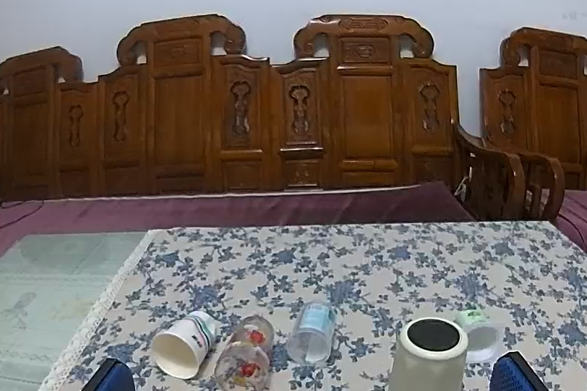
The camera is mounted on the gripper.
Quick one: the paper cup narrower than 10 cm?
Yes.
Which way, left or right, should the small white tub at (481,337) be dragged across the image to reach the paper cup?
left
